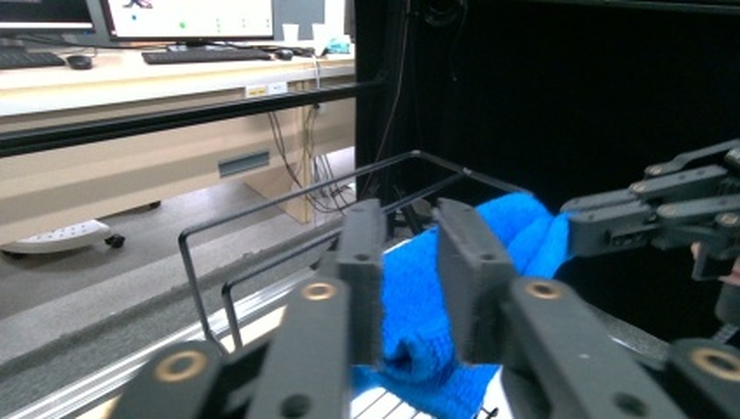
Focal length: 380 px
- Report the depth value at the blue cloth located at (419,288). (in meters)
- 0.16 m
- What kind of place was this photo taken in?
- An office or lab workspace
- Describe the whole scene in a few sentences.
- Dark gripper fingers in the foreground are positioned around a bright blue cloth, and another dark robotic gripper reaches in from the right to the cloth's edge. A black wire frame stands behind them. In the background are a desk with monitors, keyboards and cups on the left and a black curtain-like backdrop on the right.
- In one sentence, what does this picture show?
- Two dark robotic grippers are at a bright blue cloth beside a black wire frame, with a computer desk in the background.
